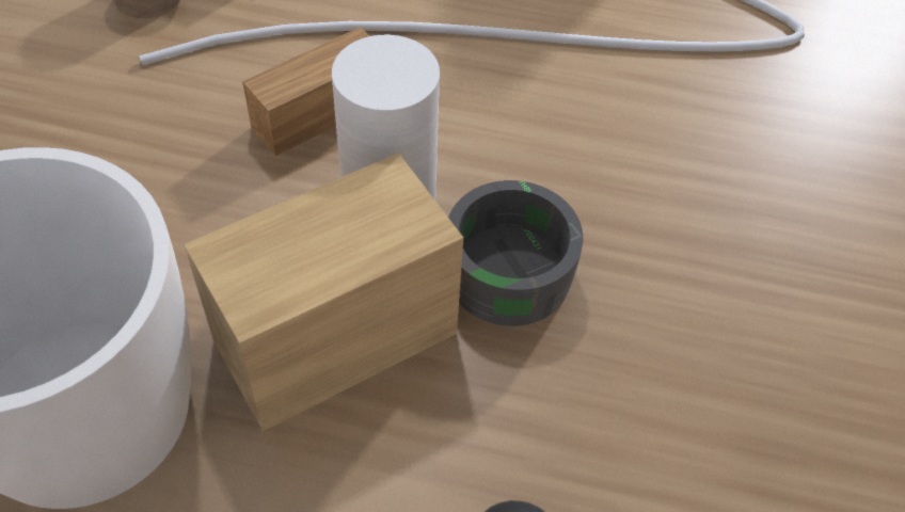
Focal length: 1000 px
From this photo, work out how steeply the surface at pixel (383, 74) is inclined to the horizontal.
0°

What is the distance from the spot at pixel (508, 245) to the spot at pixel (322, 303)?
11.1 cm

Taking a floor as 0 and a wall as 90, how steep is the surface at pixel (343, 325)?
90°

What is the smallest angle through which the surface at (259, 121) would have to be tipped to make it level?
90°

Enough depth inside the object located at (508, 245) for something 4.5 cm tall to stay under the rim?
Nope

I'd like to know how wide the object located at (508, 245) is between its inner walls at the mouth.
4.3 cm

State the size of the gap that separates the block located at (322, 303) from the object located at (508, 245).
0.7 cm

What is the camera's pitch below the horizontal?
54°

